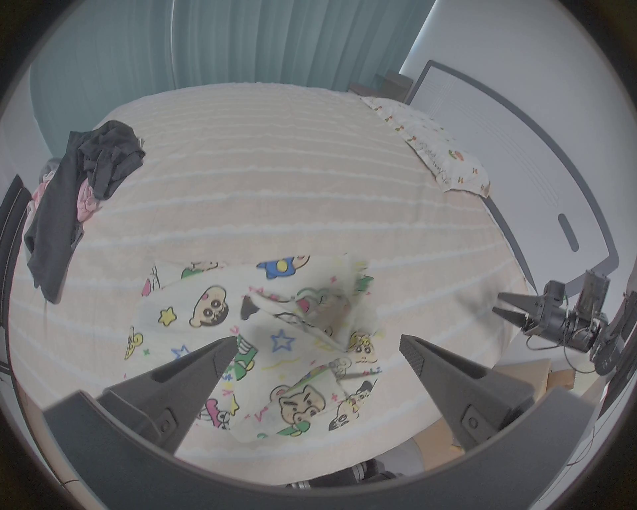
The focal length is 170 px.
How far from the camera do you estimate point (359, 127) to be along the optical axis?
0.554 metres

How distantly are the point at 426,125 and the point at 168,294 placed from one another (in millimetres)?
1030

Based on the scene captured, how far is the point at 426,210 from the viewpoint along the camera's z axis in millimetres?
393

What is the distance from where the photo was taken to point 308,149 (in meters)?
0.397

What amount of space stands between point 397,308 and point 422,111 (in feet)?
4.297

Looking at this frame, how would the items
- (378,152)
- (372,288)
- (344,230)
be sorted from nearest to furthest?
1. (372,288)
2. (344,230)
3. (378,152)

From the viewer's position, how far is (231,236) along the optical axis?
248 mm

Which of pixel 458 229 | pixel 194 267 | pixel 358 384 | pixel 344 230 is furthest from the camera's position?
pixel 458 229

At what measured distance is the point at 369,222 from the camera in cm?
32.3

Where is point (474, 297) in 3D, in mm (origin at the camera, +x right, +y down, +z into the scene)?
(366, 98, 307)

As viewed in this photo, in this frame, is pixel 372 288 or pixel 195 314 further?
pixel 372 288

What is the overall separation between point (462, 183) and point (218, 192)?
771mm

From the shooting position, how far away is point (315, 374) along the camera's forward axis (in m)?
0.172

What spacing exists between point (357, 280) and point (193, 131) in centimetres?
58.2

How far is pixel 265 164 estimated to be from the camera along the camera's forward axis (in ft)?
1.107

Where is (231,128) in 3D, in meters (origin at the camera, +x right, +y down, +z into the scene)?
(-0.245, -0.357, 0.388)

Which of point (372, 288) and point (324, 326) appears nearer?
point (324, 326)

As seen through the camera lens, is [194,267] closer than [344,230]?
Yes

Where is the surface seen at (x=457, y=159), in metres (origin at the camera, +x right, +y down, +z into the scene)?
(0.503, -0.344, 0.461)

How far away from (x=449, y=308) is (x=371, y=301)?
186mm

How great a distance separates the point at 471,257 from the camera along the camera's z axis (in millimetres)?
365

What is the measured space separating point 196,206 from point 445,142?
85.6cm

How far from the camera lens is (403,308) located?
0.258m
